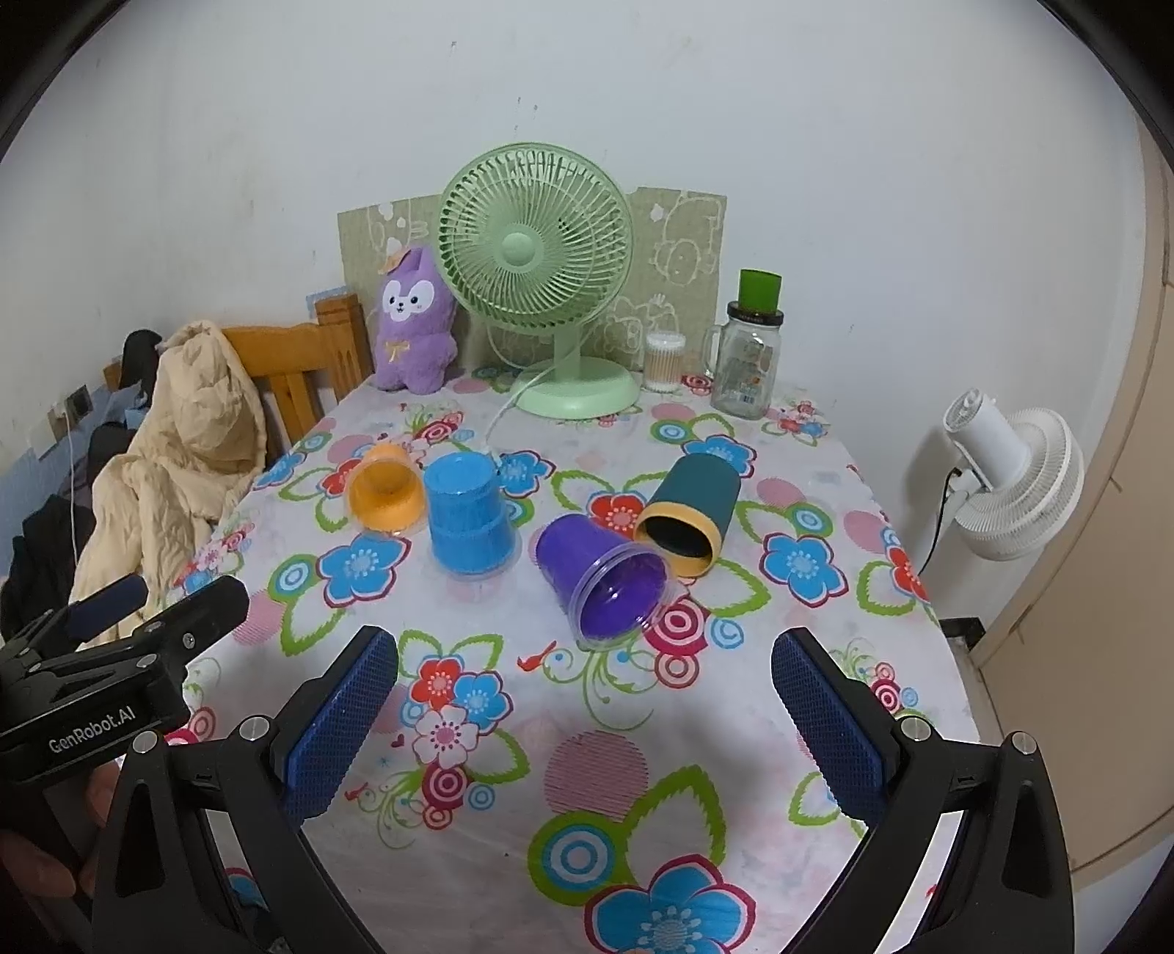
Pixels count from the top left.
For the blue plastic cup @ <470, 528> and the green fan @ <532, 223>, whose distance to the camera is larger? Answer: the green fan
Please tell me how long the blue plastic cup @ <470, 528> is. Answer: 0.093 meters
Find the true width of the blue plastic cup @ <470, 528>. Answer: 0.058 meters
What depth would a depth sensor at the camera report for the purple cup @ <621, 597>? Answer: 0.310 meters
